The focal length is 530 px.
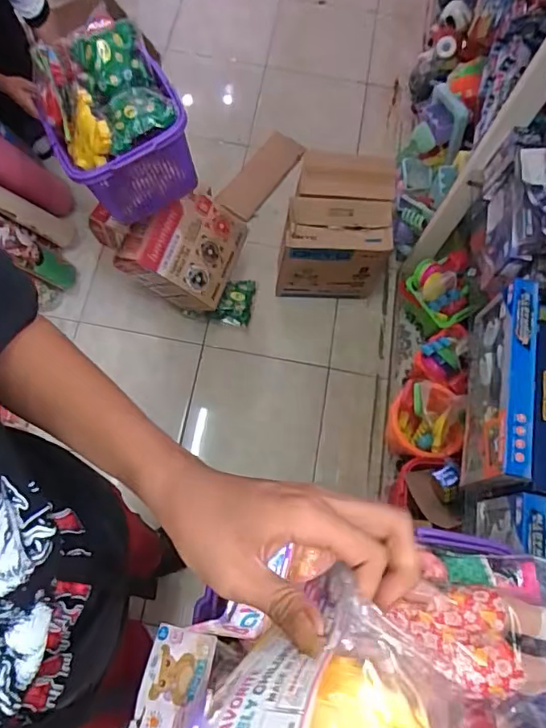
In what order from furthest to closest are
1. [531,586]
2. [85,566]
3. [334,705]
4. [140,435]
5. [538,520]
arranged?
1. [538,520]
2. [531,586]
3. [85,566]
4. [140,435]
5. [334,705]

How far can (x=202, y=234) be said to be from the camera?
145.3 cm

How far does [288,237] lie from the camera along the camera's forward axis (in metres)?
1.426

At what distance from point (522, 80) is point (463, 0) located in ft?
2.570

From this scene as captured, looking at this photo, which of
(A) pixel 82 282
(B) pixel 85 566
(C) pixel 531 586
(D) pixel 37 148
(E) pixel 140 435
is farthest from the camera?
(D) pixel 37 148

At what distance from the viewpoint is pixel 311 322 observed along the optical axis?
1.651 metres

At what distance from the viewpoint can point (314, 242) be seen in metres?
1.445

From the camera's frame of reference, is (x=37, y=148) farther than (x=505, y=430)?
Yes

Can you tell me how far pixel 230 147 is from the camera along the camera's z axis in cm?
184.4

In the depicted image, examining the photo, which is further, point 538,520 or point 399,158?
point 399,158

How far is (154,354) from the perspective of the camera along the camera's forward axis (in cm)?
161.8

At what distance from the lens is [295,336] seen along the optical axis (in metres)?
1.640

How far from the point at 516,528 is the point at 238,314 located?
39.48 inches

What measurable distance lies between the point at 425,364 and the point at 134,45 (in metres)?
1.029

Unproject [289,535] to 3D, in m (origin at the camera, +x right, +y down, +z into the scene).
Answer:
(0.008, 0.095, 0.297)

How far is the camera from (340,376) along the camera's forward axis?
1615mm

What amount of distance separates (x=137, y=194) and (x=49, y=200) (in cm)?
52.0

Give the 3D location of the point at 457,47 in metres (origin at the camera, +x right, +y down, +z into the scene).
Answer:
(0.564, -0.969, 1.646)

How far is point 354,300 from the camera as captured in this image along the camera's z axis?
1.697 meters

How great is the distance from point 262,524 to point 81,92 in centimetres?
111.0

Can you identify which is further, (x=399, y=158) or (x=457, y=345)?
(x=399, y=158)

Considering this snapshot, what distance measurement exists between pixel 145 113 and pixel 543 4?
89.9cm

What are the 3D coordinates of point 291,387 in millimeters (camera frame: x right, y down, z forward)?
(54, 69, 1619)
